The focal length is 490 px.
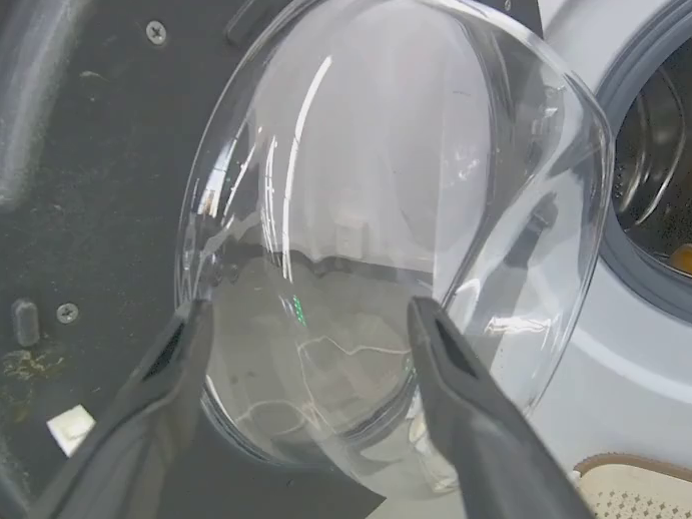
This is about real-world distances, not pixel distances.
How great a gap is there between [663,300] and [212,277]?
484 mm

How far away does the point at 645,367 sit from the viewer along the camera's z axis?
53.6 cm

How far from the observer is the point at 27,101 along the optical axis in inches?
5.91

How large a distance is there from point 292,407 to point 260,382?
0.061 feet

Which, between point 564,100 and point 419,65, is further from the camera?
point 564,100

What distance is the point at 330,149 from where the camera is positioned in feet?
0.69

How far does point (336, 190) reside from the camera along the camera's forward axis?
0.699 feet

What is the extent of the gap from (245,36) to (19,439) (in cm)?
17.9

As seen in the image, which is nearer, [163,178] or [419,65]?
[163,178]

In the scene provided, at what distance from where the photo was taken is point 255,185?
0.20 m

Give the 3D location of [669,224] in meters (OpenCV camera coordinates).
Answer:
(0.523, -0.055, 0.815)

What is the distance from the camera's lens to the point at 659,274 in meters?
0.50

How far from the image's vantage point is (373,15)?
8.69 inches

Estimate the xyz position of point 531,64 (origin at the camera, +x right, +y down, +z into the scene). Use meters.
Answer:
(0.095, -0.100, 0.259)

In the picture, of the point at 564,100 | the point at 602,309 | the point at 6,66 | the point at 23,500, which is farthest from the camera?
the point at 602,309

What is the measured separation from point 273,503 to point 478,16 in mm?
289

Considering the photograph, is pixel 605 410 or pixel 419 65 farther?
pixel 605 410

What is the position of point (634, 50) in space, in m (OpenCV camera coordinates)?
(0.247, -0.179, 0.434)

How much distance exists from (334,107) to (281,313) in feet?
0.30

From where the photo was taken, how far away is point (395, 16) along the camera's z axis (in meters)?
0.22

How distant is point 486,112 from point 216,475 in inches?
9.03

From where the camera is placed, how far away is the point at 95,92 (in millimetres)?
163

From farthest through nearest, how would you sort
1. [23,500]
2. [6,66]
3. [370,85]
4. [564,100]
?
[564,100] > [370,85] > [23,500] > [6,66]
